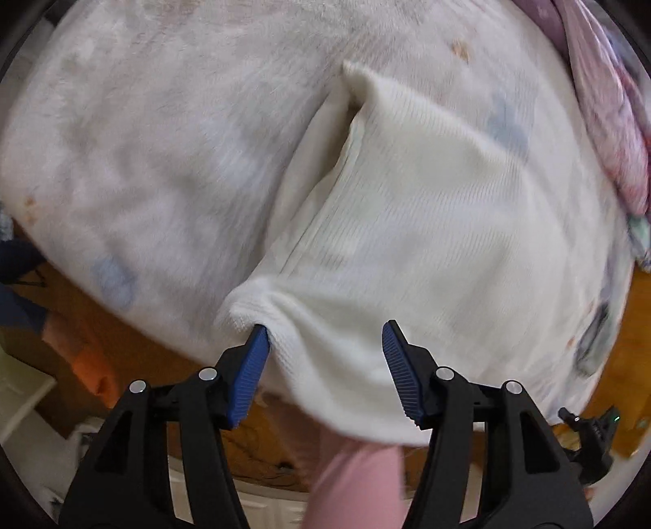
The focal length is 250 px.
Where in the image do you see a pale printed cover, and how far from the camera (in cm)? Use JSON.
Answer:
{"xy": [142, 142], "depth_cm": 9.7}

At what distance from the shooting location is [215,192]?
0.364ft

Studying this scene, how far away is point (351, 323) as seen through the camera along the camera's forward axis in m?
0.127

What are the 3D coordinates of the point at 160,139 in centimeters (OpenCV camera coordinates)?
(-8.9, -6.5, 10.0)

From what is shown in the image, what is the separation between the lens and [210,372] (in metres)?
0.071

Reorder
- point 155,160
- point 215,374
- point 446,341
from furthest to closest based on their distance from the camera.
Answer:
point 446,341, point 155,160, point 215,374

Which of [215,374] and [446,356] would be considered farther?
[446,356]

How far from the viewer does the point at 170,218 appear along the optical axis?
10.8 cm

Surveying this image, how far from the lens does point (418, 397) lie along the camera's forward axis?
0.218 feet

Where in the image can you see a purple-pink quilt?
[610, 121]

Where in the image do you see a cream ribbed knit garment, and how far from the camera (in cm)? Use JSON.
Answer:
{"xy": [407, 212], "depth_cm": 12.1}

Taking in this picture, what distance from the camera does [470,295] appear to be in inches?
5.73

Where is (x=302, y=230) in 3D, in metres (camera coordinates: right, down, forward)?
(-0.011, -0.014, 0.113)

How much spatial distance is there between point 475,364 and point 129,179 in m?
0.266

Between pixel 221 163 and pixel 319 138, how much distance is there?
0.168 feet

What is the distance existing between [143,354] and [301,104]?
0.795 m

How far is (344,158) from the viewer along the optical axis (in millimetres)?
111

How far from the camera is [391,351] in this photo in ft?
0.322

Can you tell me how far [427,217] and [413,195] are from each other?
14 millimetres

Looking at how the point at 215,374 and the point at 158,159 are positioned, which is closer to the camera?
the point at 215,374
